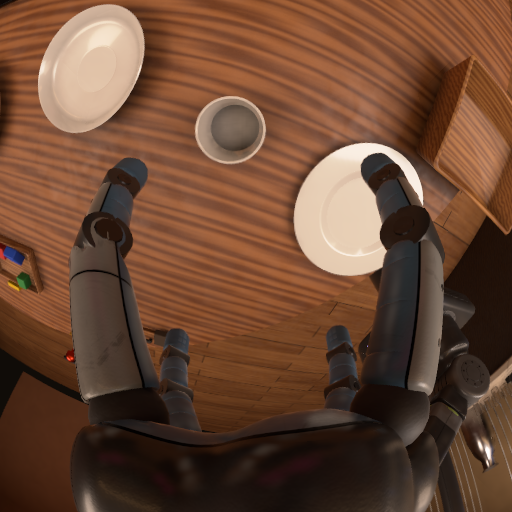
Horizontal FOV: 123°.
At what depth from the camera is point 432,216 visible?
399 mm

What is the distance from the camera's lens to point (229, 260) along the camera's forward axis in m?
0.454

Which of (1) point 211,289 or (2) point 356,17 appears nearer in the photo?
(2) point 356,17

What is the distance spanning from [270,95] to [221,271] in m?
0.329

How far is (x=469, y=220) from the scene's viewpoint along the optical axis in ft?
3.935

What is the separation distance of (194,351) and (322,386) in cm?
143.3

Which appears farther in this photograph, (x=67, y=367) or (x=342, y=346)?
(x=67, y=367)

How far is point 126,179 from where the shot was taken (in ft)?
0.276

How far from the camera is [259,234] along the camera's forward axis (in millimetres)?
424

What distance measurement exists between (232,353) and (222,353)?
0.277 feet

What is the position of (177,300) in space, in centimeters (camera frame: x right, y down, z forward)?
(-17.6, 10.0, 51.2)

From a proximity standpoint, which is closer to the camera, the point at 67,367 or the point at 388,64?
the point at 388,64

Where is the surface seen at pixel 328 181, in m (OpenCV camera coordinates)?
(0.116, -0.119, 0.358)

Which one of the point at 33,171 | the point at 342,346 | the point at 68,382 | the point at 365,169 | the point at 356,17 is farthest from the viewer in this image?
the point at 68,382

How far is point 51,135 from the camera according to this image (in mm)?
299

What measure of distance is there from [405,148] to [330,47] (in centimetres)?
21.0

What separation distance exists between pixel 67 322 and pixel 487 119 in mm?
1227

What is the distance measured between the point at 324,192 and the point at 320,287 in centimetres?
21.2

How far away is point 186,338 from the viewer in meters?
0.165

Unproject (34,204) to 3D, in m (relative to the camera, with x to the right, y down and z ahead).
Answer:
(-0.505, -0.117, 0.371)

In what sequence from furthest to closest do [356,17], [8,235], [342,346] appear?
[8,235], [356,17], [342,346]

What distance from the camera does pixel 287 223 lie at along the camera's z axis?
41.3 centimetres

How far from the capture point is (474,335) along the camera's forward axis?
1.075m
